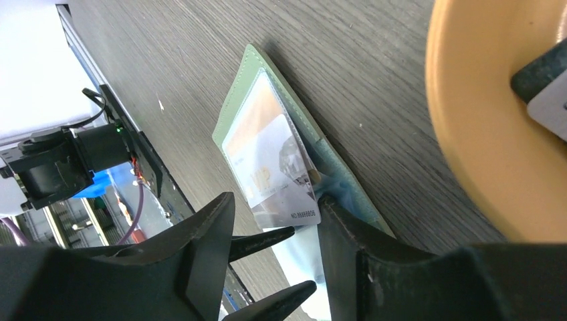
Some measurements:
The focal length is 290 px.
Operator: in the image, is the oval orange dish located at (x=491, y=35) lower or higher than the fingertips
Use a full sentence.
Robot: The oval orange dish located at (x=491, y=35) is higher in the image.
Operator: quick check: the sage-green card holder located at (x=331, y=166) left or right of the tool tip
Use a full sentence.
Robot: From the hand's current position, the sage-green card holder located at (x=331, y=166) is to the right.
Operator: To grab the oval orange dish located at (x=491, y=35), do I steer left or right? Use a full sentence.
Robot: Relative to my fingers, the oval orange dish located at (x=491, y=35) is on my right.
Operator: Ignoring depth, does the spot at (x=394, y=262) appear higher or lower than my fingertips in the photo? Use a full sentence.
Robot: The spot at (x=394, y=262) is lower in the photo.
